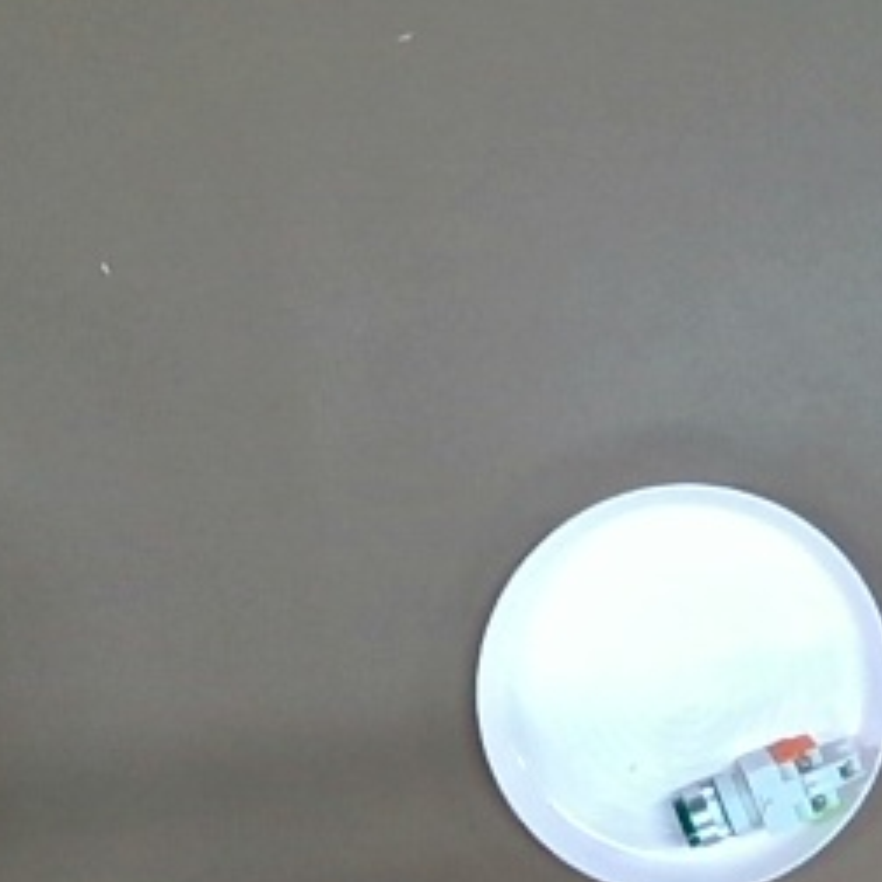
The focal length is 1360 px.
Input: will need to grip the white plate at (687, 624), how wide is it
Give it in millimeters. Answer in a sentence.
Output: Edge to edge, the white plate at (687, 624) spans 185 millimeters.
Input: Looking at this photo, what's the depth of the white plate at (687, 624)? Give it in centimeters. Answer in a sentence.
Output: The white plate at (687, 624) appears at a camera distance of 60.7 centimeters.
